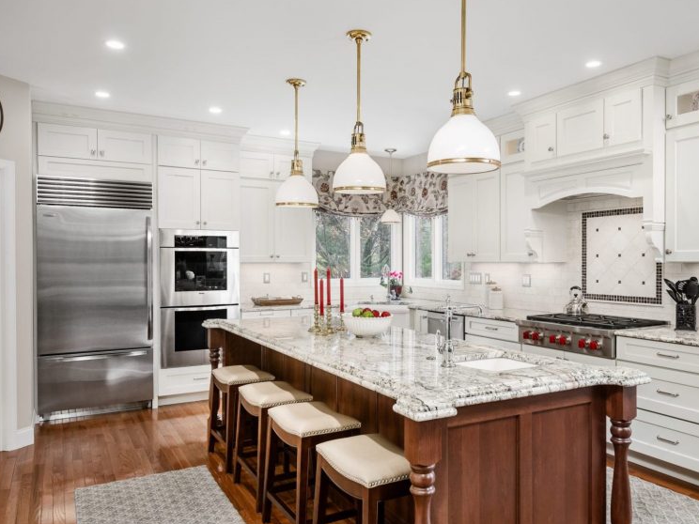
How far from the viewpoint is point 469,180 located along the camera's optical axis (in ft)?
17.6

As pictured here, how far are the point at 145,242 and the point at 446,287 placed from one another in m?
3.15

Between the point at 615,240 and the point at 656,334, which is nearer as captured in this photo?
the point at 656,334

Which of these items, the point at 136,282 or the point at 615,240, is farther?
the point at 136,282

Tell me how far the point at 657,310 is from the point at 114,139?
4.68 metres

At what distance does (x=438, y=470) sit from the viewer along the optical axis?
195cm

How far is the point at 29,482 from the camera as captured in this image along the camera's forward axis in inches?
145

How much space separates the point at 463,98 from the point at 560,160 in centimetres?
214

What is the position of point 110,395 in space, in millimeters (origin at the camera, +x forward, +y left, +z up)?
(5107, 2058, -1161)

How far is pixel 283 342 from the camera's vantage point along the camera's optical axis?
9.98 feet

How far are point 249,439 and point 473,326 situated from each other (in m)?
2.14

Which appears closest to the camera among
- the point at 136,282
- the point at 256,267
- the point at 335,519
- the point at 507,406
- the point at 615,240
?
the point at 507,406

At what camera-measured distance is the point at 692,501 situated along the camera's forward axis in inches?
120

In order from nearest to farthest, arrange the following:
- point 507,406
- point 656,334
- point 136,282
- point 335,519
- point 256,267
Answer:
point 507,406 → point 335,519 → point 656,334 → point 136,282 → point 256,267

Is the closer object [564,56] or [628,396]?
[628,396]

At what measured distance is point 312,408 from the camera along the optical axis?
2.81m

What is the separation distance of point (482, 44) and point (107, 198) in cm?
344

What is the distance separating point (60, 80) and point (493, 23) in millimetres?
3123

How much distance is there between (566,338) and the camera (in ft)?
12.8

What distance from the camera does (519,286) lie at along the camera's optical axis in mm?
5251

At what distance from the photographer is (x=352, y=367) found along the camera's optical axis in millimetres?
2273

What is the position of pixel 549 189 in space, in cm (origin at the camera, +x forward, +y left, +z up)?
(438, -158, 58)

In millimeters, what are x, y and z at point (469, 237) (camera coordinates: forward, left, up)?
(5382, -1158, 239)
